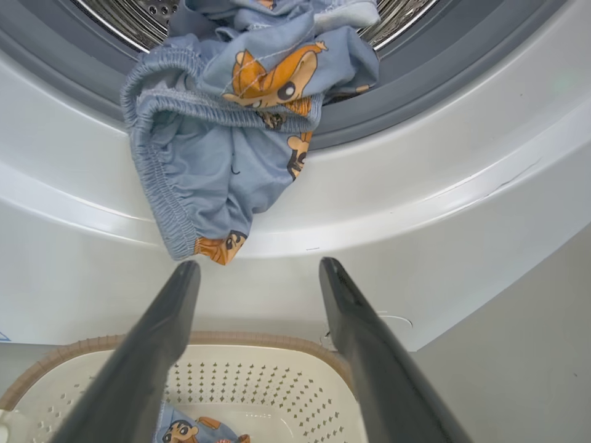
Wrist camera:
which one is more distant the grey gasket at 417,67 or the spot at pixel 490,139 My answer is the spot at pixel 490,139.
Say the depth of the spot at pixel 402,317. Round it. Looks like 35 centimeters.
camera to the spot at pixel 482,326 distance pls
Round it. 52 centimeters or so.
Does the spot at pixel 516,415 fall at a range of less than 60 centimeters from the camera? yes
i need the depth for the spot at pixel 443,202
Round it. I'd estimate 22 centimeters.
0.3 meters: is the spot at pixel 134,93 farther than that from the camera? no
